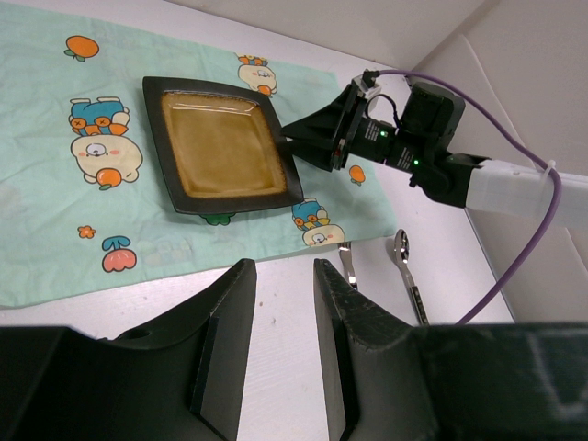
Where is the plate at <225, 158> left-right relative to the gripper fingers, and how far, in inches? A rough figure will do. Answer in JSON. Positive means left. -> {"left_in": 4}
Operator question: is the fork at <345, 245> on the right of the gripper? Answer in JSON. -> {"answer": true}
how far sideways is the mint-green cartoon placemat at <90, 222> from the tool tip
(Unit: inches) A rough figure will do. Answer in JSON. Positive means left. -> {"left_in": 8}
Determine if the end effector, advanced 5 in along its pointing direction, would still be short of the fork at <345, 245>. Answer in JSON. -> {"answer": true}
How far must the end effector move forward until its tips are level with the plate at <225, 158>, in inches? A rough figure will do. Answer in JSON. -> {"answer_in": 12}
